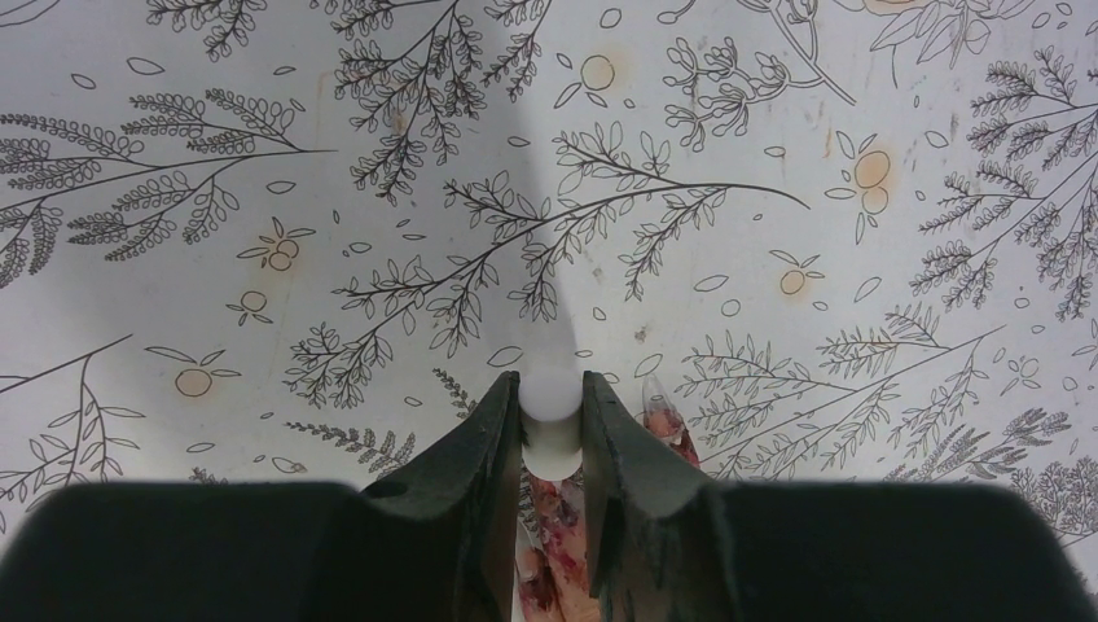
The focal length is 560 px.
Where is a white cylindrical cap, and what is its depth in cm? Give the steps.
Pixel: (550, 388)
Endpoints: (550, 367), (550, 480)
Size in the image = 480 - 367 = 113 px
Real size ≈ 2.8 cm
Distance = focal length · real size / size in the image = 560 · 2.8 / 113 = 13.9 cm
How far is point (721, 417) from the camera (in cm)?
18.7
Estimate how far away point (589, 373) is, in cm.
15.2
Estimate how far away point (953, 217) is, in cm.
18.6
